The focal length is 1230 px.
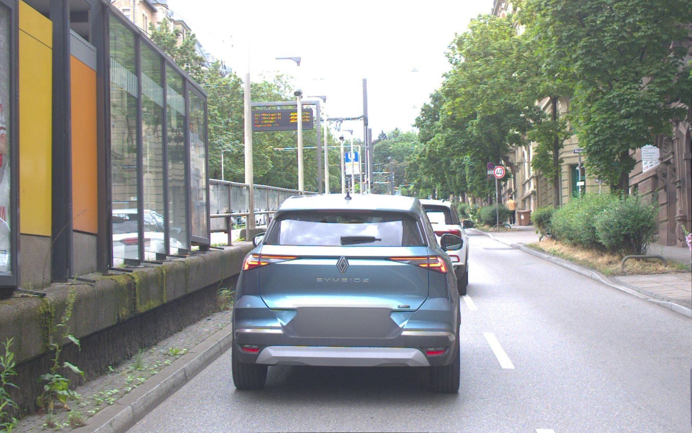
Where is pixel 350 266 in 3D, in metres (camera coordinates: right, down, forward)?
(0.05, 0.37, 8.52)

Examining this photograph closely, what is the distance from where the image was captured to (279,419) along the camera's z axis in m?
8.56

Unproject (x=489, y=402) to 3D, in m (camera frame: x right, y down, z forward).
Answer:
(1.10, 1.43, 9.35)

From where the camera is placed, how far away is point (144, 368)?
32.7ft

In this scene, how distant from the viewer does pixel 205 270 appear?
1326 centimetres

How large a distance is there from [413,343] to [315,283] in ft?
2.60

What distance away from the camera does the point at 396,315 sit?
8.58 m

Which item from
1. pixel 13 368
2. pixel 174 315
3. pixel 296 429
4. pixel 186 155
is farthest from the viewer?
pixel 186 155

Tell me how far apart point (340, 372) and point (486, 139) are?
5492cm

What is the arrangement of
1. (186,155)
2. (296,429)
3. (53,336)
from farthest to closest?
(186,155)
(296,429)
(53,336)

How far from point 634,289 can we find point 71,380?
14.6m

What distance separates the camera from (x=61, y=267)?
9063 mm

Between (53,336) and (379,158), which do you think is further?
(379,158)

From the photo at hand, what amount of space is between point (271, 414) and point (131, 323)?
5.19ft

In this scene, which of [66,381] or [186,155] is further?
[186,155]

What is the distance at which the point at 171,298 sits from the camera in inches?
450

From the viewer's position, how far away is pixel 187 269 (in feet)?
40.0

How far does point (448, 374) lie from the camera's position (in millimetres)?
8613

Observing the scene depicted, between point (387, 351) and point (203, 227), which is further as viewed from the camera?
point (203, 227)

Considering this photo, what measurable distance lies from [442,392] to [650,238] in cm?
1628

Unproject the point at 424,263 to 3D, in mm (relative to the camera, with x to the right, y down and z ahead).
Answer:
(563, 358, 8655)

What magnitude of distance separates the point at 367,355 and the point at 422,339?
39cm

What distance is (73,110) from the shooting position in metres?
9.10
